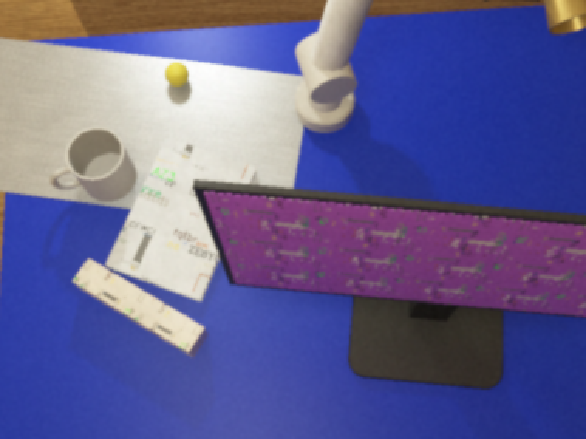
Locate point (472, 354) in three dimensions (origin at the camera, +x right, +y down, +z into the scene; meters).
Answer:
(0.255, 0.193, 1.090)

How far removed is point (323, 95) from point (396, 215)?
0.461 metres

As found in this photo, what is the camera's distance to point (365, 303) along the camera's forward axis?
1.118 m

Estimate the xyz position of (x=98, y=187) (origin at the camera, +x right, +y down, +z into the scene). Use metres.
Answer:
(-0.286, -0.047, 1.133)

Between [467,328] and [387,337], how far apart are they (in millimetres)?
117

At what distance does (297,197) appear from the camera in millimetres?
672

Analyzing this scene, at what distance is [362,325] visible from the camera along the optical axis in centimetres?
110.7

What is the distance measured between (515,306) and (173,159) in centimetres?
56.0

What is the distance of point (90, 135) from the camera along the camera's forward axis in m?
1.145

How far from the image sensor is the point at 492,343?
3.590ft

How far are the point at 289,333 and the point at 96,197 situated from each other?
360 millimetres

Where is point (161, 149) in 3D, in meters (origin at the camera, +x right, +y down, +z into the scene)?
(-0.205, -0.110, 1.202)

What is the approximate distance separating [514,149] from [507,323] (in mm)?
282

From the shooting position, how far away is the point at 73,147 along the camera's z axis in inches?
44.69

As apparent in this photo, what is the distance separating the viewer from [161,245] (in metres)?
1.149

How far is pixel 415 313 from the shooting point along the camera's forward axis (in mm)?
1078

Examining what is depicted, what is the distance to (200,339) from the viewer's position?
1.086 meters
